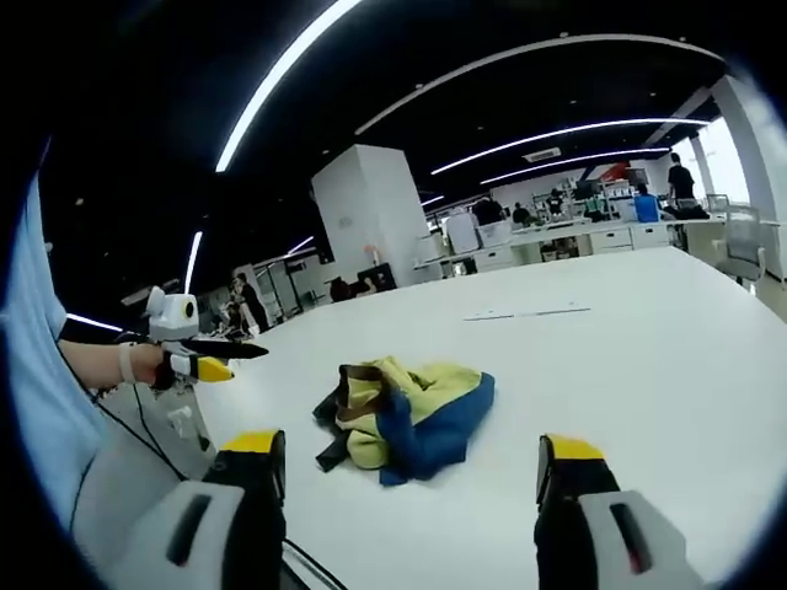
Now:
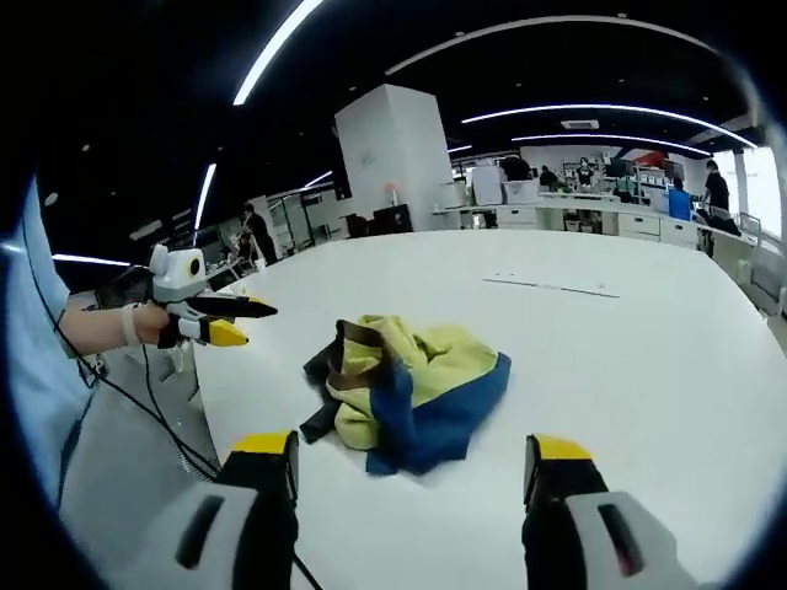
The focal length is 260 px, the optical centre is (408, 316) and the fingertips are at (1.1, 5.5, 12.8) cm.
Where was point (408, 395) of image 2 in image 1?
[408, 414]
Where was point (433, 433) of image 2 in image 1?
[433, 443]
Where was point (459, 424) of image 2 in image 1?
[455, 434]
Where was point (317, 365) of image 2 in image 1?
[326, 408]
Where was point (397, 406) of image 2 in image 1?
[400, 424]
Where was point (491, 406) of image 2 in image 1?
[481, 417]
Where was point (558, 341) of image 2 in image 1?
[537, 357]
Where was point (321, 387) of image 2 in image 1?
[331, 426]
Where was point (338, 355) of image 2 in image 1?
[344, 394]
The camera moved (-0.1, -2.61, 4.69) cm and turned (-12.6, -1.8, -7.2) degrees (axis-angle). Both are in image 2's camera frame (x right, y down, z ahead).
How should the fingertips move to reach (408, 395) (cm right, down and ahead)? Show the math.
Same point in image 1: (408, 414)
Lens distortion: small
Without the rotation = (408, 414) rotated by (12.6, 1.8, 7.2) degrees = (408, 353)
Parallax in y = 353 - 395 = -42 px
Pixels from centre = 353 - 316 = 37 px
Depth = (focal length × move down - pixels from centre × move ahead) / parallax = (260 × (-2.61) - 37 × 4.69) / (-42) = (-678.6 - 173.53) / (-42) = -852.13 / (-42) = 20.3 cm
Right of the camera ≈ 0.1 cm
Down from the camera ≈ 6.4 cm
From the fingertips = (right, down, depth) - fingertips = (0.1, 6.4, 20.3) - (1.1, 5.5, 12.8) = (-1.0, 0.9, 7.5) cm
Between the fingers? no
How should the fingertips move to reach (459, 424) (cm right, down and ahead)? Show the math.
Same point in image 1: (455, 434)
Lens distortion: small
Without the rotation = (455, 434) rotated by (12.6, 1.8, 7.2) degrees = (449, 376)
Parallax in y = 376 - 424 = -48 px
Pixels from centre = 376 - 316 = 60 px
Depth = (focal length × move down - pixels from centre × move ahead) / parallax = (260 × (-2.61) - 60 × 4.69) / (-48) = (-678.6 - 281.4) / (-48) = -960 / (-48) = 20.0 cm
Right of the camera ≈ 4.2 cm
Down from the camera ≈ 9.0 cm
From the fingertips = (right, down, depth) - fingertips = (4.2, 9.0, 20.0) - (1.1, 5.5, 12.8) = (3.1, 3.5, 7.2) cm
Between the fingers? no
